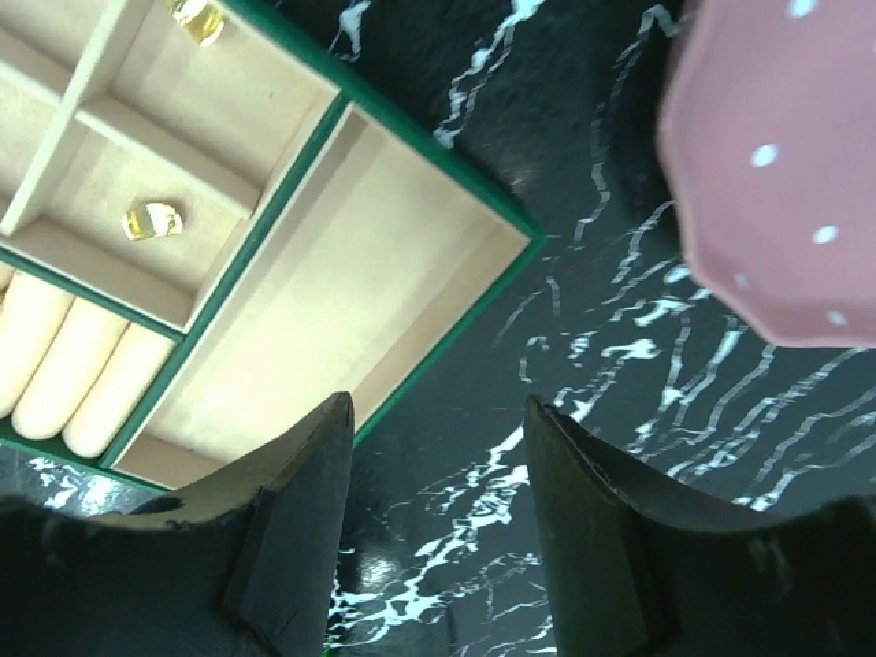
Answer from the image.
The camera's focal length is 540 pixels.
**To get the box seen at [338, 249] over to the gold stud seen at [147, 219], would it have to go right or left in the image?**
Left

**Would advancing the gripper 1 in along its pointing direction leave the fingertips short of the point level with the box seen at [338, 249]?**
Yes

